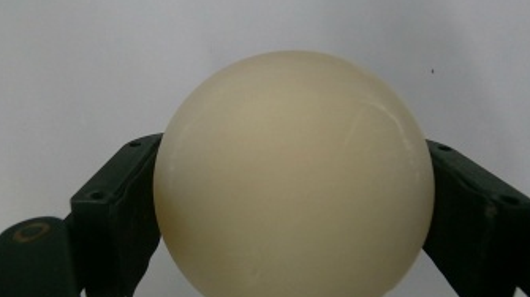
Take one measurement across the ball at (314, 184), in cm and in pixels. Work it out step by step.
True size ≈ 6.2 cm
Edge pixels: (154, 184), (432, 184)
Size in the image = 432 − 154 = 278 px
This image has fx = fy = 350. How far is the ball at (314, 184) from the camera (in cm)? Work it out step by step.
Distance = focal length × true size / size in the image = 350 × 6.2 / 278 = 7.8 cm
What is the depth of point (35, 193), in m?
0.175
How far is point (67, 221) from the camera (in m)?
0.067
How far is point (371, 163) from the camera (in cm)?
7.1
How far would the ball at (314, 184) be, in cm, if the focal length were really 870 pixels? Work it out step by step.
Distance = focal length × true size / size in the image = 870 × 6.2 / 278 = 19.4 cm
